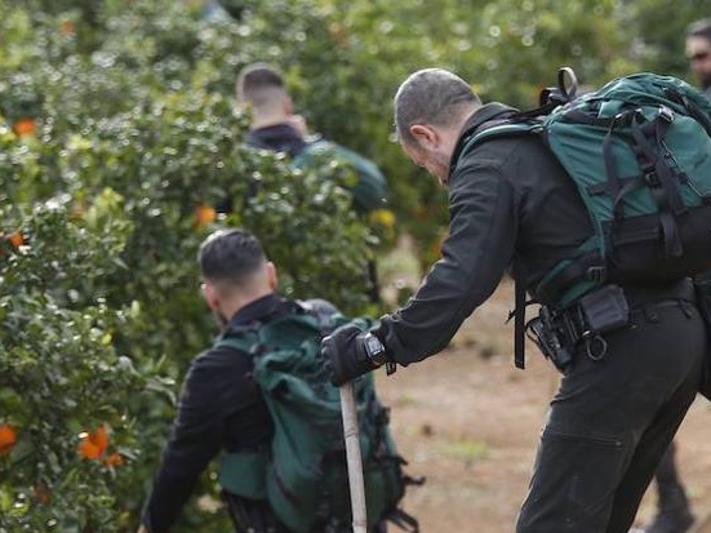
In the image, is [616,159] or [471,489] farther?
[471,489]

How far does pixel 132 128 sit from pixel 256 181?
0.47 meters

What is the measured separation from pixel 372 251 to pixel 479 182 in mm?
6144

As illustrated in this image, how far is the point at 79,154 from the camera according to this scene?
1422cm

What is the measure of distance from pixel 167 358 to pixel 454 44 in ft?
28.1

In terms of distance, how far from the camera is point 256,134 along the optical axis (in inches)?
597

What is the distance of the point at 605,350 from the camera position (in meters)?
9.60

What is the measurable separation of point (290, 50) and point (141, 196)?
6.04 m

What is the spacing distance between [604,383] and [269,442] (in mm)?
1709

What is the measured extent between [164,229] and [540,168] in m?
4.40

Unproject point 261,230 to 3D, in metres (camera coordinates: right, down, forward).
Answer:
(-0.32, -0.12, 14.09)

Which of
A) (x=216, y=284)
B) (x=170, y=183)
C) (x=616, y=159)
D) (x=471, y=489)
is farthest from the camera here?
(x=471, y=489)

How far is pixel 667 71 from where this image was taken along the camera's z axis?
23.2 metres

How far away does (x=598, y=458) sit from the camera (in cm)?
974

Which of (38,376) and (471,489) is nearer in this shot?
(38,376)

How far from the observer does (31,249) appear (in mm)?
12182

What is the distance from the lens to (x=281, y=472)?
35.6ft

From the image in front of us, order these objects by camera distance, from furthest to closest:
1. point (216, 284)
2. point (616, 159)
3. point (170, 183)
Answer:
point (170, 183), point (216, 284), point (616, 159)

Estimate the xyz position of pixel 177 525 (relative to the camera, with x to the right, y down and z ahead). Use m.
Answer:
(-0.56, 0.82, 13.26)

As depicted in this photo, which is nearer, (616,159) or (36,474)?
(616,159)

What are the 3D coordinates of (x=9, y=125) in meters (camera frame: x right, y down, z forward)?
(-1.29, -0.52, 15.63)

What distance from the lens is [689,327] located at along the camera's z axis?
32.0ft

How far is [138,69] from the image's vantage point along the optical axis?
18.4 metres
